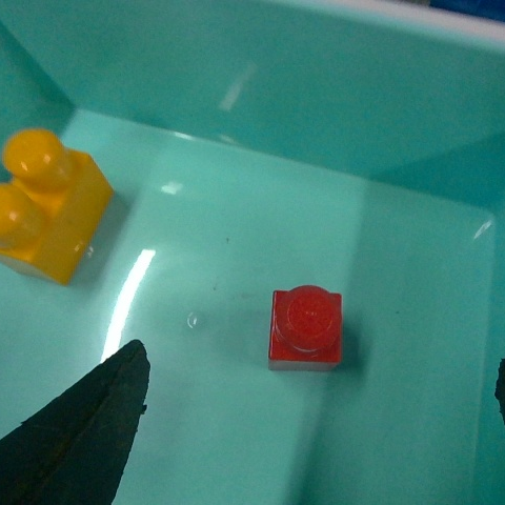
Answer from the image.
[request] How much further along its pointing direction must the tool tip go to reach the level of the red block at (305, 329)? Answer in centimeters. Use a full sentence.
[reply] Ignoring sideways offset, the red block at (305, 329) is ahead of the fingertips along the tool axis by 4.9cm.
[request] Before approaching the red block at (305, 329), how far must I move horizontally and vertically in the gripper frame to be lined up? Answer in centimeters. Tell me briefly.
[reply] Shift 0.1cm left and 3.1cm down.
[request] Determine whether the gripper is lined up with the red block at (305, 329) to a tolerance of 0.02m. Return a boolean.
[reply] false
